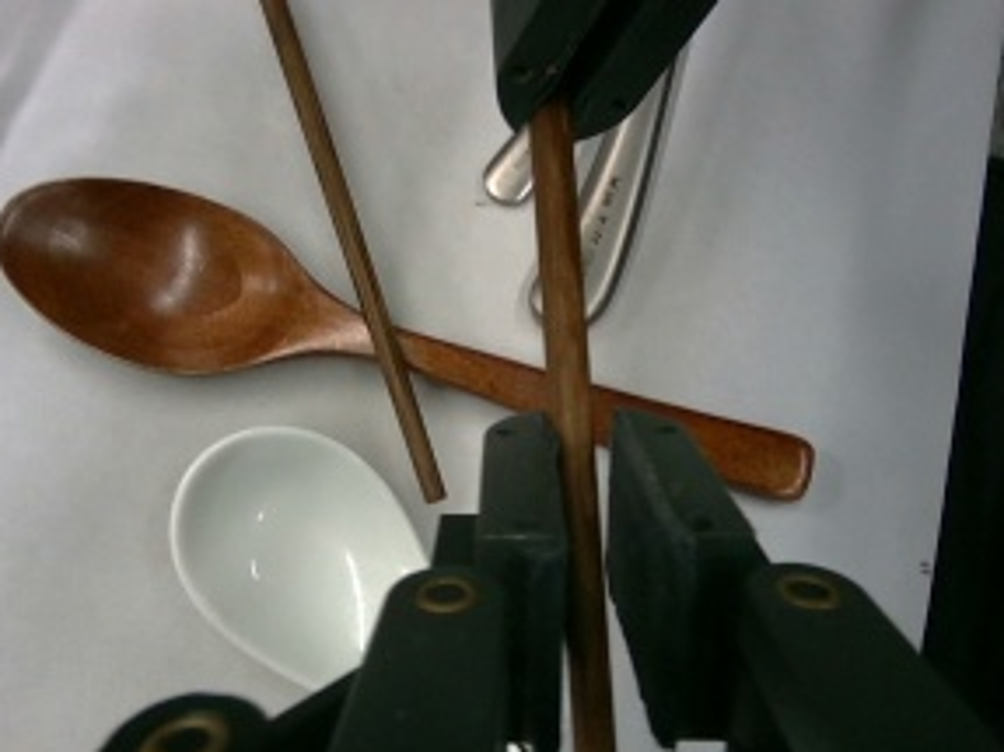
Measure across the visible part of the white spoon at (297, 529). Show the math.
Physical size ≈ 4.3 cm
Endpoints: (223, 635), (353, 452)
Size in the image = √((353 − 223)² + (635 − 452)²) = 224 px
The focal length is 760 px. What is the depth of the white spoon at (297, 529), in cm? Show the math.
Depth = focal length × physical size / size in the image = 760 × 4.3 / 224 = 14.6 cm
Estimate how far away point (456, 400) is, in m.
0.174
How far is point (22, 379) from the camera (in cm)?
16.9
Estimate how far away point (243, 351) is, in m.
0.163
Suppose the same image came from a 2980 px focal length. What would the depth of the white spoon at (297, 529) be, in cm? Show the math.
Depth = focal length × physical size / size in the image = 2980 × 4.3 / 224 = 57.2 cm
